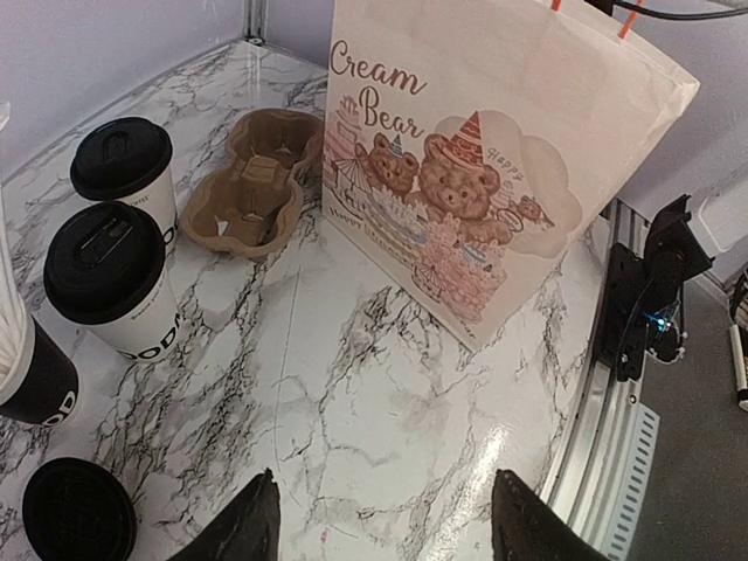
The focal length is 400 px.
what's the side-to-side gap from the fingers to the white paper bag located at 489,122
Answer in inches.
Around 2.5 inches to the right.

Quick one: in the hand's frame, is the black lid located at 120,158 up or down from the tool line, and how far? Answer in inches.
The up/down offset of the black lid located at 120,158 from the tool axis, in the gripper's frame, is 3.0 inches up.

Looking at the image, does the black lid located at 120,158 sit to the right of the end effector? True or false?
false

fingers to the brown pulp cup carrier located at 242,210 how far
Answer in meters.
The brown pulp cup carrier located at 242,210 is 0.347 meters away.

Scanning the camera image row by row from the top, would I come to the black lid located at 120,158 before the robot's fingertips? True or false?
True.

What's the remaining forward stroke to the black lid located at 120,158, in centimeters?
19.2 centimeters ahead.

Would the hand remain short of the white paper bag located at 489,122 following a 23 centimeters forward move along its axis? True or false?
false

